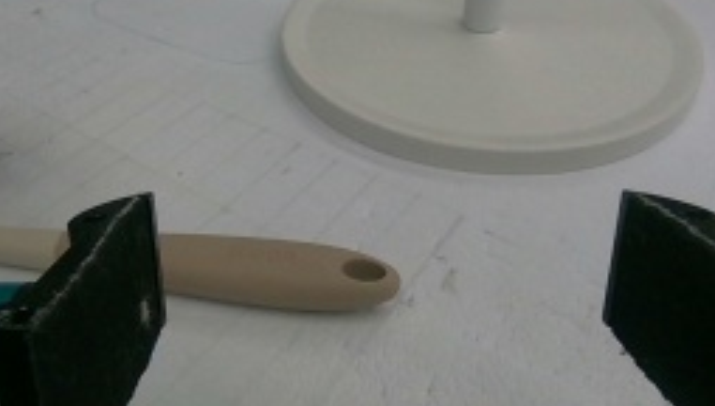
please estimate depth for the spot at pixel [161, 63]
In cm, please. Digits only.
31.3
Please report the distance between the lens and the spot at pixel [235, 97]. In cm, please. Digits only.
29.0
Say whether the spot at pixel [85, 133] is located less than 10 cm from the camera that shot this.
Nope
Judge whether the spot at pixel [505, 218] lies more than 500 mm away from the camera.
Nope
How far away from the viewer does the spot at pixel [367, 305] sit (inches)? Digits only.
7.5
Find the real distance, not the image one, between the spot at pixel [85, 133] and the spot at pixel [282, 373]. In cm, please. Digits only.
15.6
